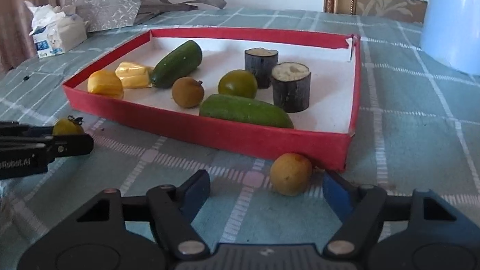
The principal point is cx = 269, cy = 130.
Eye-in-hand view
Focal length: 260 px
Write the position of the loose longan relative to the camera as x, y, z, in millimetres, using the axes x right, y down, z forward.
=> [15, 36, 148]
